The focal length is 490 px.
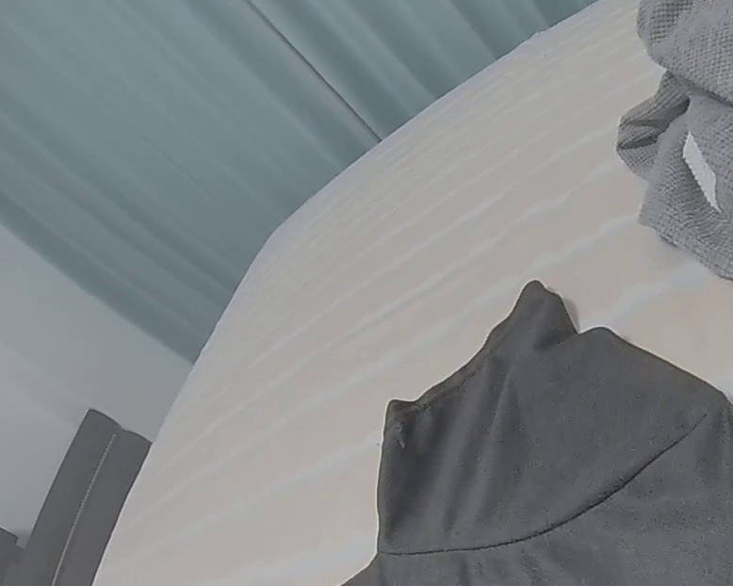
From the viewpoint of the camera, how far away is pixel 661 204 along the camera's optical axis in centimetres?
21.2

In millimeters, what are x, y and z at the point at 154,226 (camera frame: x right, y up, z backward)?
(-883, 289, -2148)

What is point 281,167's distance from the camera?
1.769 metres

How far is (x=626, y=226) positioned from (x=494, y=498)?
18.3cm

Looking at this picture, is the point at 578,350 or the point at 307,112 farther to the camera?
the point at 307,112

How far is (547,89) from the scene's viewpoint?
60.0 centimetres

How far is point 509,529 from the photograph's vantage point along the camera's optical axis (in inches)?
7.27

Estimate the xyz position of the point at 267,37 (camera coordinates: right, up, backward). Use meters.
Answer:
(-0.331, 0.745, -1.495)

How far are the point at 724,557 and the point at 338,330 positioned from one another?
44.0cm

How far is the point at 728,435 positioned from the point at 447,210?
42.2 cm

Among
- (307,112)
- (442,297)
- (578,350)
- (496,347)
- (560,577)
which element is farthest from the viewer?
(307,112)

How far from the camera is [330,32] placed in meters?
1.431

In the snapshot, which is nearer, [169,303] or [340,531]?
[340,531]

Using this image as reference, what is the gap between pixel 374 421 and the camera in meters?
0.347

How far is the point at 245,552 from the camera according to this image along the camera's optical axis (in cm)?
38.5

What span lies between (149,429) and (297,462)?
2.431m

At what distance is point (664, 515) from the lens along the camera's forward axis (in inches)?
5.21

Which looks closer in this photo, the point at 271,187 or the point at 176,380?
the point at 271,187

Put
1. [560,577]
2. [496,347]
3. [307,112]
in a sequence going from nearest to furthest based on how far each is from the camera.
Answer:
[560,577] < [496,347] < [307,112]

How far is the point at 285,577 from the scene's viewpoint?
1.033 ft

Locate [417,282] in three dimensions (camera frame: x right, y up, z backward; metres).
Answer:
(0.045, 0.010, -0.448)

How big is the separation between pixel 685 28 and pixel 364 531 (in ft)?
1.070

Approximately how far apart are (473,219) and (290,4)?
126.4cm
